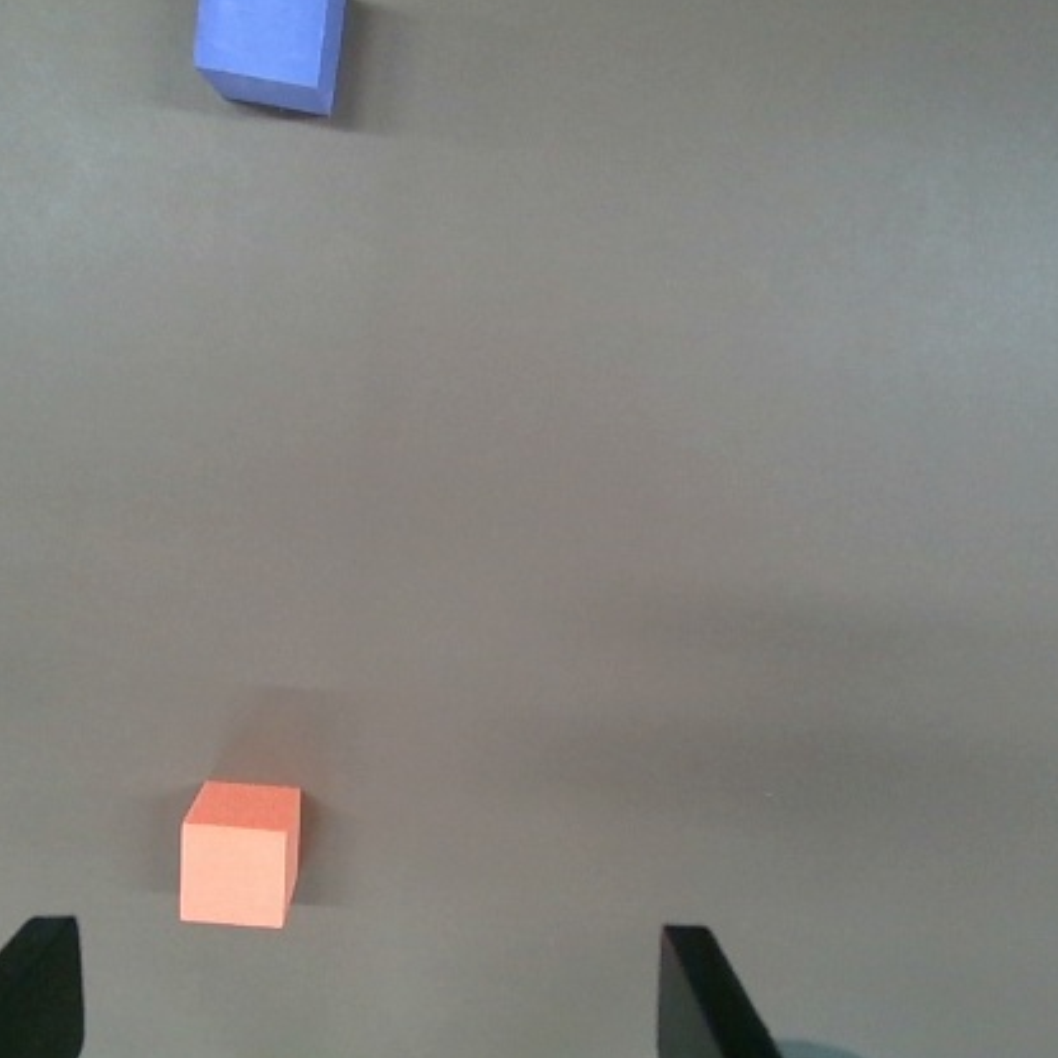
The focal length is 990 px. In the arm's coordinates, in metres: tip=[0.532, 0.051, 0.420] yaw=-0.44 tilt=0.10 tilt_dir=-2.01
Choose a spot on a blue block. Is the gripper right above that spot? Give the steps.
Blue block: pixel (270, 21)
Spot straight below the gripper: (417, 528)
Offset right in the image ≈ -0.064 m
Offset up in the image ≈ 0.251 m
Image right, in the arm's axes = (cos(yaw), sin(yaw)) = (cos(-0.44), sin(-0.44)) = (0.905, -0.426)
Image up, in the arm's axes = (-sin(yaw), cos(yaw)) = (0.426, 0.905)
Move = offset right × image right + offset up × image up = -0.064 × (0.905, -0.426) + 0.251 × (0.426, 0.905) = (0.049, 0.254) m
New position = tip + move = (0.532, 0.051) + (0.049, 0.254) = (0.581, 0.305) m
Distance to move = √(0.049² + 0.254²) = 0.259 m
Lined up (within 0.02 m)? 0.259 ≥ 0.02, so no
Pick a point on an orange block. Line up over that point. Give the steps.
Orange block: pixel (242, 827)
Spot straight below the gripper: (417, 528)
Offset right in the image ≈ -0.102 m
Offset up in the image ≈ -0.165 m
Image right, in the arm's axes = (cos(yaw), sin(yaw)) = (cos(-0.44), sin(-0.44)) = (0.905, -0.426)
Image up, in the arm's axes = (-sin(yaw), cos(yaw)) = (0.426, 0.905)
Move = offset right × image right + offset up × image up = -0.102 × (0.905, -0.426) + (-0.165) × (0.426, 0.905) = (-0.163, -0.106) m
New position = tip + move = (0.532, 0.051) + (-0.163, -0.106) = (0.369, -0.055) m
Distance to move = √((-0.163)² + (-0.106)²) = 0.194 m
Lined up before moving (within 0.02 m)? 0.194 ≥ 0.02, so no
